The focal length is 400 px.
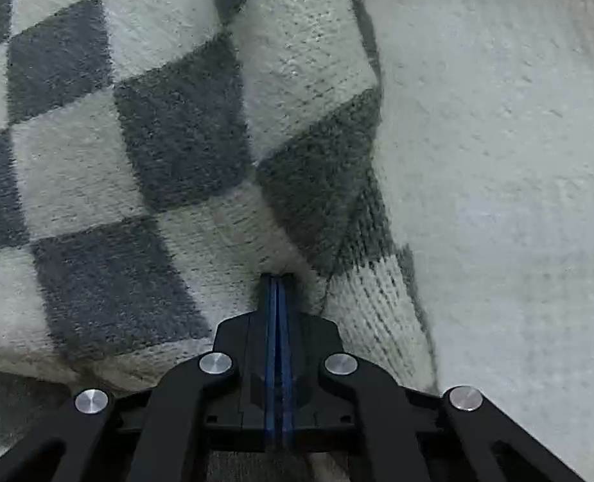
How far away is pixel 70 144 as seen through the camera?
125 millimetres

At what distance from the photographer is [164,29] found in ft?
0.386

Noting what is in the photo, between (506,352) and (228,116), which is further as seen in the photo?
(506,352)

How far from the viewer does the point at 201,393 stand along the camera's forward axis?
0.241 feet

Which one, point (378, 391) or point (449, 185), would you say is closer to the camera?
point (378, 391)

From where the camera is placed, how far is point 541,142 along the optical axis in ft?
0.497

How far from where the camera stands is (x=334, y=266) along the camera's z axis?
0.373 feet

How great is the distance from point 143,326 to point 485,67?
0.589 feet

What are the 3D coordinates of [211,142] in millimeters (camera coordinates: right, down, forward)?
(-26, -30, 115)

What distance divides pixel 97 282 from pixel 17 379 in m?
0.091

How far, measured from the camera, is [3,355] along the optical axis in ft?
0.443

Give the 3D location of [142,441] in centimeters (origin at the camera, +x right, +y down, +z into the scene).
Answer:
(-2.6, 3.6, 5.9)

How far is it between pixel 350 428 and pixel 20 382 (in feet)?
0.554

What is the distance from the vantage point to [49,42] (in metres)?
0.127

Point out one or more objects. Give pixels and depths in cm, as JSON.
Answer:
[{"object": "pale fleece bed sheet", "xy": [563, 155], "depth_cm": 14.9}, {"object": "sweater", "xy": [121, 129], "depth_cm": 12.2}]

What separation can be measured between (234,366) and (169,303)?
0.164ft

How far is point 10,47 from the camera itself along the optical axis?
13.1 cm

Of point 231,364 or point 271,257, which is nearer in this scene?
point 231,364
